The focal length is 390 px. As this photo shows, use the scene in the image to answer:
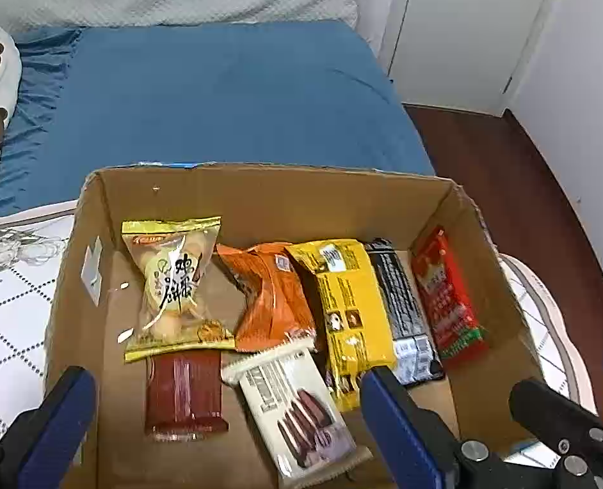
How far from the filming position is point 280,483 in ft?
0.81

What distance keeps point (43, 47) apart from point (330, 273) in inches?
52.71

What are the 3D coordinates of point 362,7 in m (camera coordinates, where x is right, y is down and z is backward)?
(0.289, -0.940, -1.378)

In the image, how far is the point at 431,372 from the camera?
0.32m

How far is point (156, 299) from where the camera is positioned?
284 mm

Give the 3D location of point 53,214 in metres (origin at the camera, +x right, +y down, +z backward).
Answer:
(-0.276, -0.037, -0.382)

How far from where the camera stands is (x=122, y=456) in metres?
0.24

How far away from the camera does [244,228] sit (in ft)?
1.14

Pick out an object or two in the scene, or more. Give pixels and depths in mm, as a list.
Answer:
- white wafer pack (296,416): 271 mm
- yellow-black pack (344,307): 321 mm
- open cardboard box (472,237): 330 mm
- orange pack (271,294): 314 mm
- blue sheet (223,96): 991 mm
- yellow bun pack (175,288): 291 mm

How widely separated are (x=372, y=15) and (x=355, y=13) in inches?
4.91

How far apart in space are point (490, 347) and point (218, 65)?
1.06 metres

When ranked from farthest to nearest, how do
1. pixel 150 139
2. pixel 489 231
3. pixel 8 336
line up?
pixel 489 231 > pixel 150 139 > pixel 8 336

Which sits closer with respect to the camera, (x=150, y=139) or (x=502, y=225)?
(x=150, y=139)

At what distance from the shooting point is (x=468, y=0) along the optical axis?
138.2 centimetres

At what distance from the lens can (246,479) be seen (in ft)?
0.83

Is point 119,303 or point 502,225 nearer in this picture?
point 119,303

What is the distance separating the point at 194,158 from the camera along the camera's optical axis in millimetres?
859

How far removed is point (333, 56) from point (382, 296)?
105.8cm
